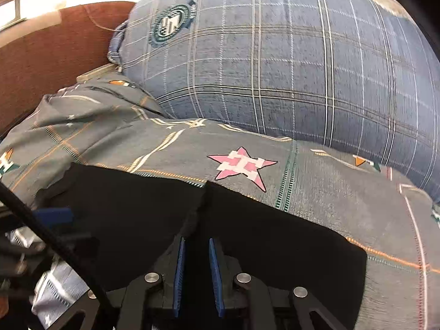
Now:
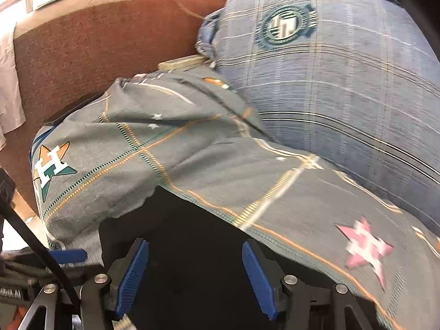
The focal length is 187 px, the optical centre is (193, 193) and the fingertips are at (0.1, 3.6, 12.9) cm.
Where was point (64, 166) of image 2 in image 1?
[10, 164]
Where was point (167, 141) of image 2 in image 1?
[81, 133]
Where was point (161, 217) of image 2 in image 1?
[73, 178]
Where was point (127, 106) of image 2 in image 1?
[50, 113]
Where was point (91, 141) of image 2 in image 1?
[27, 143]
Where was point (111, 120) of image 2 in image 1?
[40, 126]
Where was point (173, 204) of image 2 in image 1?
[81, 170]
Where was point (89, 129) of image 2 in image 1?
[26, 136]
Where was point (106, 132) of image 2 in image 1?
[37, 135]
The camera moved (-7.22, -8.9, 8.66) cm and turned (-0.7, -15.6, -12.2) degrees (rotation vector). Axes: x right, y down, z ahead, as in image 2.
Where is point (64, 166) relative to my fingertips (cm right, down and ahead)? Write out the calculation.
Same point in image 1: (10, 164)
Lens distortion: too large to triangulate
Depth ≈ 24.0 cm
Right of the camera ≈ -20.2 cm
Down from the camera ≈ -4.2 cm
From the fingertips = (right, down, depth) − fingertips = (-20.2, -4.2, 24.0) − (0.1, 3.6, 12.9) = (-20.3, -7.8, 11.1) cm
Between the fingers? no
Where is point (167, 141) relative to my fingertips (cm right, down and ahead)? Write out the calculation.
Same point in image 1: (81, 133)
Lens distortion: too large to triangulate
Depth ≈ 31.2 cm
Right of the camera ≈ -4.4 cm
Down from the camera ≈ -9.0 cm
From the fingertips = (right, down, depth) − fingertips = (-4.4, -9.0, 31.2) − (0.1, 3.6, 12.9) = (-4.5, -12.6, 18.3) cm
Between the fingers? no
